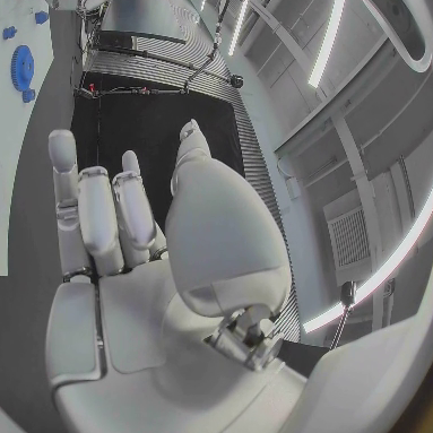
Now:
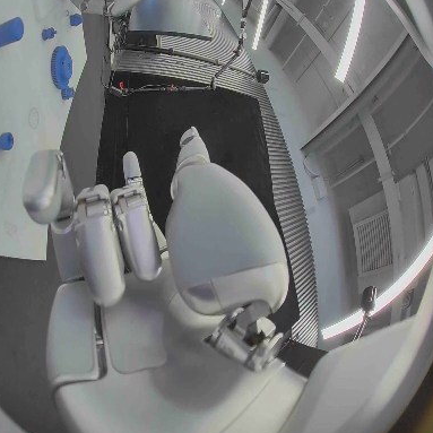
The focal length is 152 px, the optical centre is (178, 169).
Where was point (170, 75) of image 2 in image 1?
[143, 77]
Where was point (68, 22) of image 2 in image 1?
[33, 19]
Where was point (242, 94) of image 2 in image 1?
[216, 98]
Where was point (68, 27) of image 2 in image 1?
[32, 25]
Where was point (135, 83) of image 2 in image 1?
[107, 85]
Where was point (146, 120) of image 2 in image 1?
[118, 124]
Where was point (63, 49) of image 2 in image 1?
[25, 48]
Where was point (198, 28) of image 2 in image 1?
[174, 32]
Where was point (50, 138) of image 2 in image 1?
[8, 144]
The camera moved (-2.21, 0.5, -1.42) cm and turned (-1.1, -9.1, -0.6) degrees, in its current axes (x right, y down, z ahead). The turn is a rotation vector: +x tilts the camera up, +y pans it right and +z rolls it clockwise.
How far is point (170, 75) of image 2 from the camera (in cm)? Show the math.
In image 1: (143, 77)
Lens distortion: too large to triangulate
Depth ≈ 115.1 cm
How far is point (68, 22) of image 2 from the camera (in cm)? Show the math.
In image 1: (33, 19)
Lens distortion: too large to triangulate
Depth ≈ 20.0 cm
